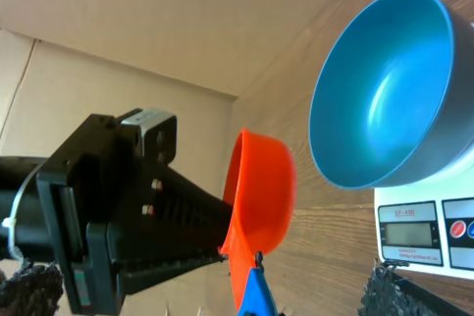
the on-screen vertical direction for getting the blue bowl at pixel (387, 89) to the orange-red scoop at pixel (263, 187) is down
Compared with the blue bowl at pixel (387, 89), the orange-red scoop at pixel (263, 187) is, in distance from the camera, closer.
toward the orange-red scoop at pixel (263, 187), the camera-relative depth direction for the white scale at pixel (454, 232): closer
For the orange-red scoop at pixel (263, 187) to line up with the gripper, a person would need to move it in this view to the left.
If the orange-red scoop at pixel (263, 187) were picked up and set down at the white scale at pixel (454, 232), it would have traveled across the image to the right.
